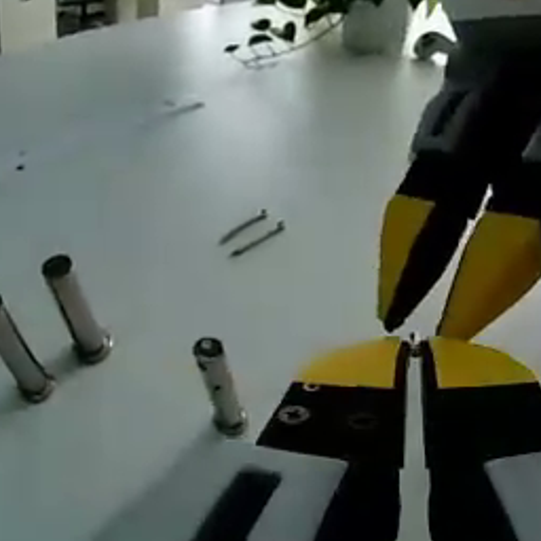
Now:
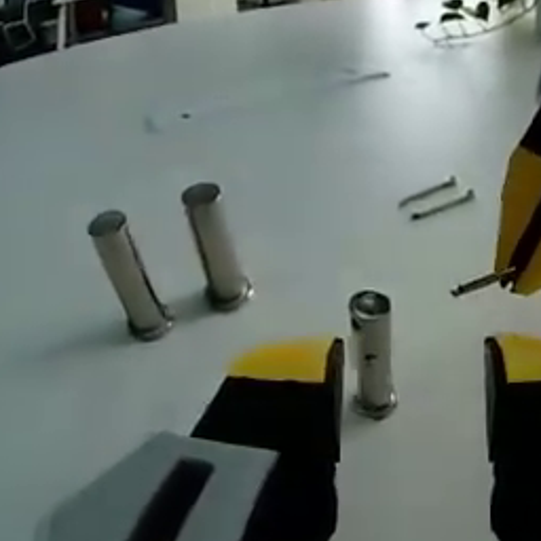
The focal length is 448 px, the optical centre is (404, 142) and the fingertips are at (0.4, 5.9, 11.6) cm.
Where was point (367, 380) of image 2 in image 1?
[220, 405]
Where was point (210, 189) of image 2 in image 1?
[63, 260]
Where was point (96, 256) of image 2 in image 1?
out of view
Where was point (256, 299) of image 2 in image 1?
[114, 347]
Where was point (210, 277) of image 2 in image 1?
[75, 336]
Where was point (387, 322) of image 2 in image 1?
[223, 361]
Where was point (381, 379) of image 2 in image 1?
[230, 403]
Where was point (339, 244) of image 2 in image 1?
[177, 288]
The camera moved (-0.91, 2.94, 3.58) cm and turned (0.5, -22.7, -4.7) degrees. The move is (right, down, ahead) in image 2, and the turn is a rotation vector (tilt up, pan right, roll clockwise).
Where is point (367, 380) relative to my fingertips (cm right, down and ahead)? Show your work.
Same point in image 1: (220, 405)
Lens distortion: too large to triangulate
Depth by eye ≈ 14.8 cm
Right of the camera ≈ -1.3 cm
Down from the camera ≈ 8.8 cm
From the fingertips = (right, down, depth) - fingertips = (-1.3, 8.8, 14.8) - (0.4, 5.9, 11.6) = (-1.7, 2.9, 3.2) cm
Would the fingertips close on that exact spot? no
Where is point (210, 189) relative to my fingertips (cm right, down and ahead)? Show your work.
Same point in image 1: (63, 260)
Lens distortion: too large to triangulate
Depth by eye ≈ 19.1 cm
Right of the camera ≈ -8.9 cm
Down from the camera ≈ 2.1 cm
From the fingertips = (right, down, depth) - fingertips = (-8.9, 2.1, 19.1) - (0.4, 5.9, 11.6) = (-9.3, -3.8, 7.5) cm
Would the fingertips close on that exact spot? no
